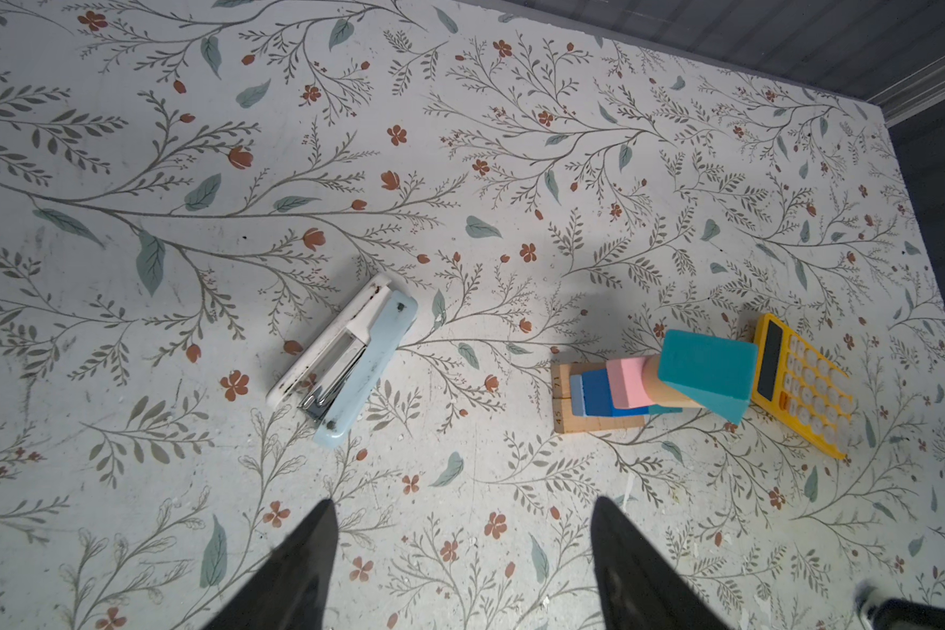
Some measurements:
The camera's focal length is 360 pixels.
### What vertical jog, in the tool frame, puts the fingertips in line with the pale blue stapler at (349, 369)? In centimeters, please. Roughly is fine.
4 centimeters down

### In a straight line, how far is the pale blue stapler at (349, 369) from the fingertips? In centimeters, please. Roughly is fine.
15 centimeters

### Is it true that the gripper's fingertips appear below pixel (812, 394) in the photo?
yes

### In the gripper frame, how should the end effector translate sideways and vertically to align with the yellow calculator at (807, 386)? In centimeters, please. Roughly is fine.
34 centimeters right and 13 centimeters down

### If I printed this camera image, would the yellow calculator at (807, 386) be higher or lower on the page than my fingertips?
higher

